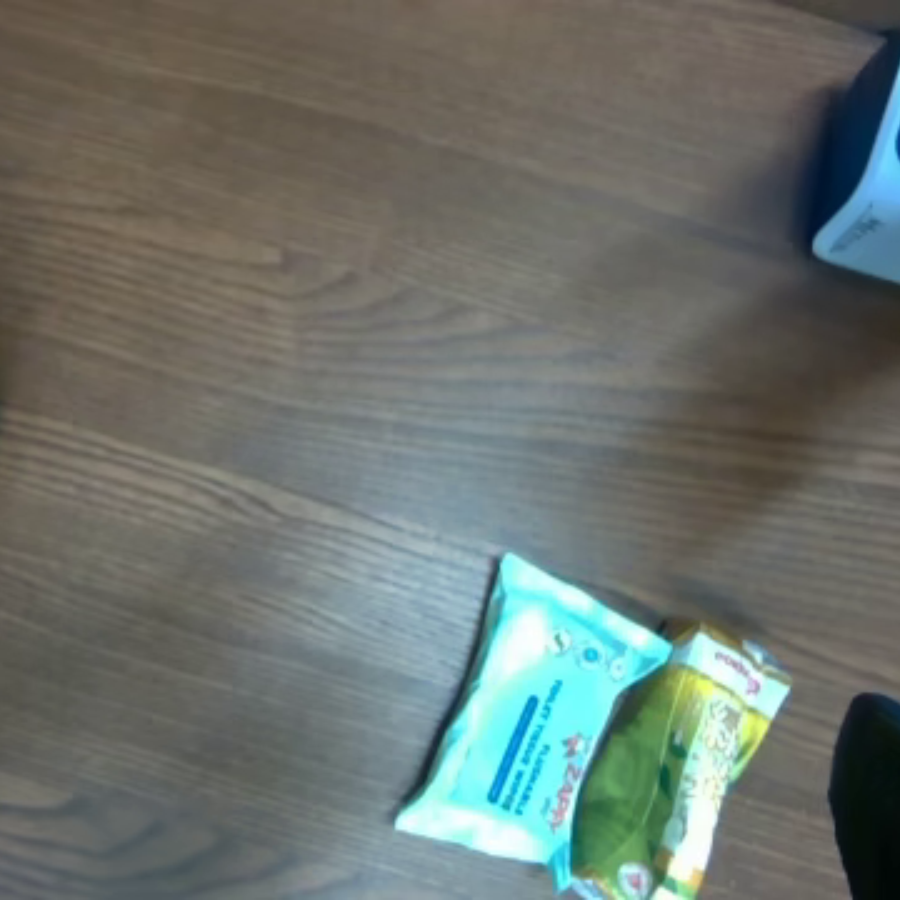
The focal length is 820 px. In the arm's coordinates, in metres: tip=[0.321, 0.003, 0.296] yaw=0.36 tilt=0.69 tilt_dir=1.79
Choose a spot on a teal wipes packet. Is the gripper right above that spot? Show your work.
Teal wipes packet: at (561, 653)
Going straight down, the gripper lands at: (320, 666)
Offset right in the picture ≈ 0.109 m
Offset up in the picture ≈ 0.007 m
Picture right, in the arm's axes = (cos(yaw), sin(yaw)) = (cos(0.36), sin(0.36)) = (0.936, 0.352)
Picture up, in the arm's axes = (-sin(yaw), cos(yaw)) = (-0.352, 0.936)
Move = offset right * picture right + offset up * picture up = 0.109 * (0.936, 0.352) + 0.007 * (-0.352, 0.936) = (0.100, 0.045) m
New position = tip + move = (0.321, 0.003) + (0.100, 0.045) = (0.421, 0.048) m
Length of the move = sqrt(0.100^2 + 0.045^2) = 0.110 m
Lined up (within 0.02 m)? 0.110 >= 0.02, so no
